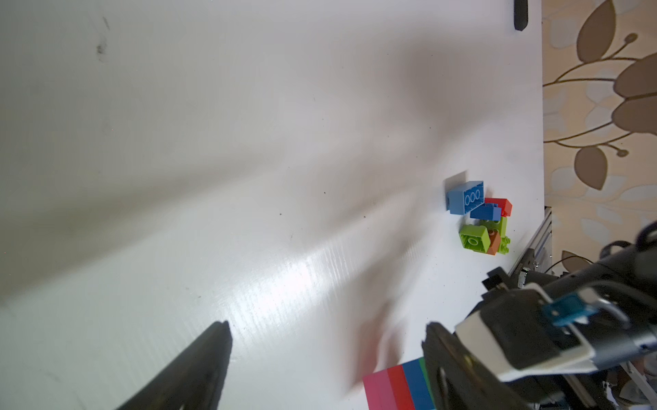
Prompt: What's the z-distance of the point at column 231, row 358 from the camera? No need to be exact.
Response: around 16cm

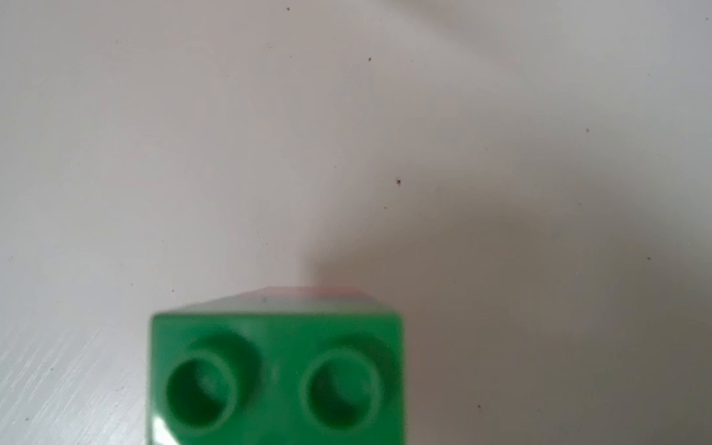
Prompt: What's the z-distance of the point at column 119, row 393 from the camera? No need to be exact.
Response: around 16cm

